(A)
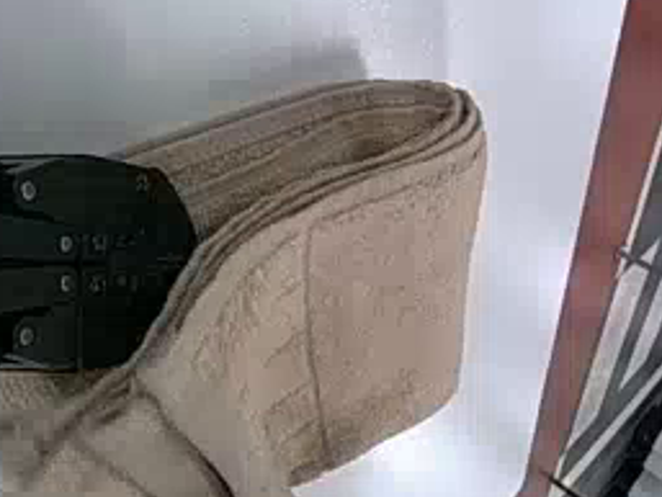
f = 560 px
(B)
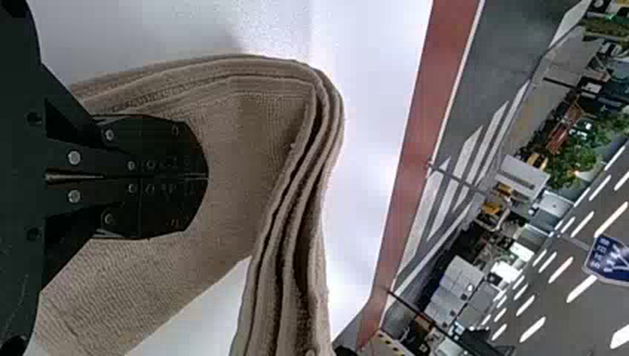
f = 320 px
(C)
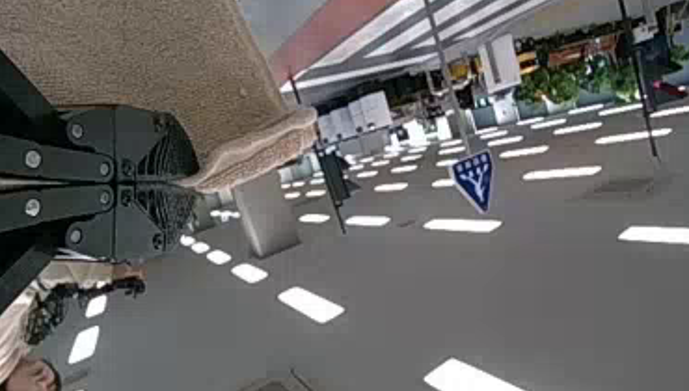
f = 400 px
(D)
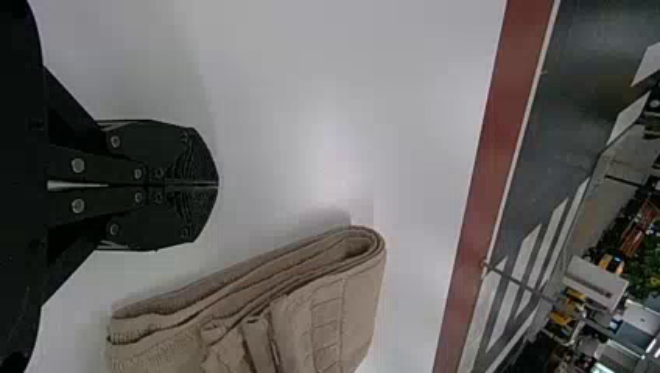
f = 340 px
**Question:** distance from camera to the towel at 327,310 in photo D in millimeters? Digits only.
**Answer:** 303

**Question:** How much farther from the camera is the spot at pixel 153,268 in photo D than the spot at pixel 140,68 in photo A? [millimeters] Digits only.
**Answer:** 42

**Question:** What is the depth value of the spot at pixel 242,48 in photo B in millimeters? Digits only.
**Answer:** 207

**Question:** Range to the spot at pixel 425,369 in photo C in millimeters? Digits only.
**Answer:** 2816

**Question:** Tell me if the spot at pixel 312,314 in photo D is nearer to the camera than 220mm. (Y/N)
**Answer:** N.

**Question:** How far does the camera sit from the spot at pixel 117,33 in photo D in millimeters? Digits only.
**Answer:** 165

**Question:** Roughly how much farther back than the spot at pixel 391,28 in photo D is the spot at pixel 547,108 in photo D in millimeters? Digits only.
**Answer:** 2732

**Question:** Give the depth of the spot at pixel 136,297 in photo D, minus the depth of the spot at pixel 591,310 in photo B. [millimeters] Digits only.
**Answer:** -5267

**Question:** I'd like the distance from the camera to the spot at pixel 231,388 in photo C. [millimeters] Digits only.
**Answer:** 3376

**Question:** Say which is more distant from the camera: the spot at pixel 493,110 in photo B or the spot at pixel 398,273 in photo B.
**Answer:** spot at pixel 398,273 in photo B

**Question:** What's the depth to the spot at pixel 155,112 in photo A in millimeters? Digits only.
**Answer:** 192

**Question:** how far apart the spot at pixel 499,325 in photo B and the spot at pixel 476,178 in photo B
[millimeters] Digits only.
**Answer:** 5390

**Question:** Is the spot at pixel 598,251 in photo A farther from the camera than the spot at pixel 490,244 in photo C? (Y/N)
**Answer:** N.

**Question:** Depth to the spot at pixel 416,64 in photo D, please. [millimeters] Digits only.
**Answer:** 315

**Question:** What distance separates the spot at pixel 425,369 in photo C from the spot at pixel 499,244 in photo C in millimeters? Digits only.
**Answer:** 2152

